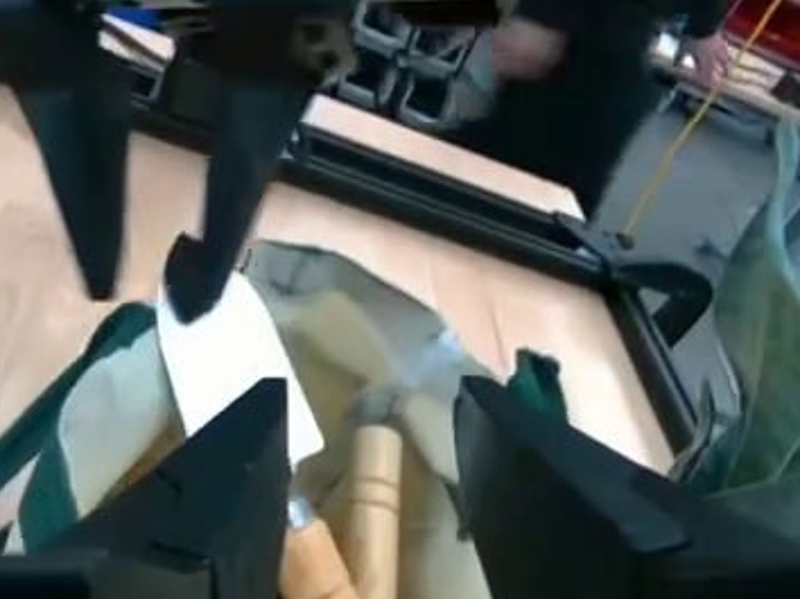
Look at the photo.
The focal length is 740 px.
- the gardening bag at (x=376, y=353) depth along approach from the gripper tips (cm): 11
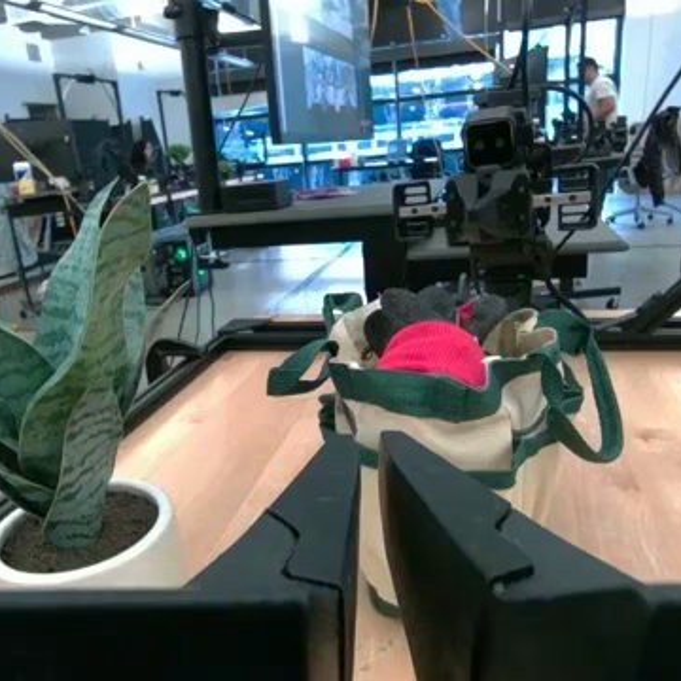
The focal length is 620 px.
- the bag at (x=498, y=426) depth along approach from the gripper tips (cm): 15
